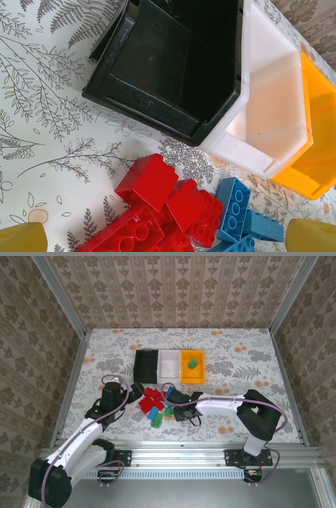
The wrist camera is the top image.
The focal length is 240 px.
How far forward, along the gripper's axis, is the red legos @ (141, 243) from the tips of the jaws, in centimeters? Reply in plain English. In the gripper's forward direction, the gap from the tips to the red legos @ (141, 243) measures 6.8 centimeters.
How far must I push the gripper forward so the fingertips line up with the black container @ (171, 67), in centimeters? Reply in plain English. Moving straight along its axis, the tool tip reaches the level of the black container @ (171, 67) after 22.5 centimeters.
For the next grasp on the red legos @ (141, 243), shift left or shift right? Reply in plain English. To grasp the red legos @ (141, 243), the jaws have to slide left.
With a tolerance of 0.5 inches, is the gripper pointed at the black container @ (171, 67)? Nope.
